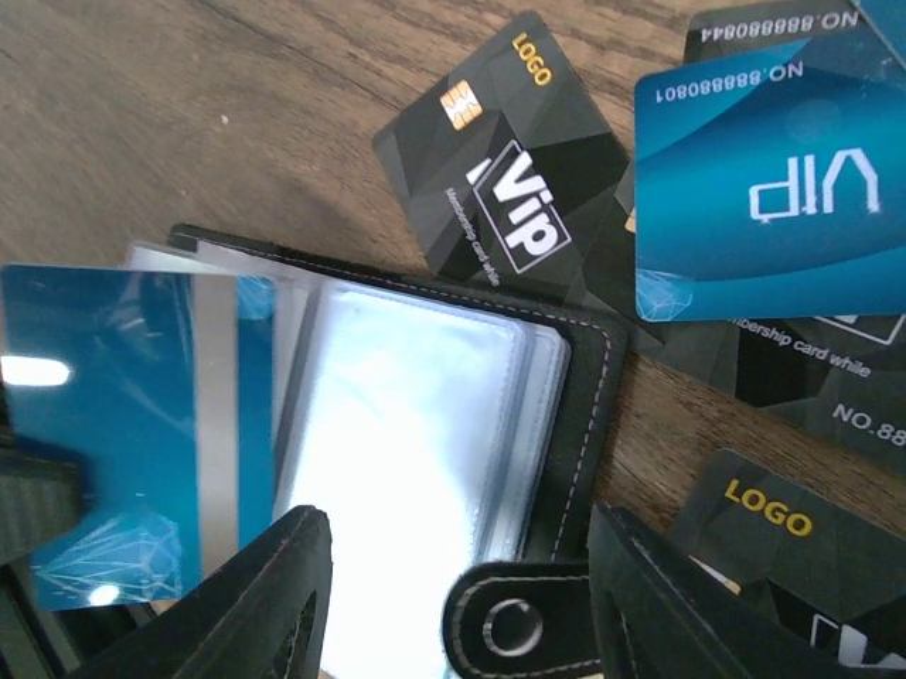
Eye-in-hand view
For the black VIP card at (504,163), the width is 53 millimetres.
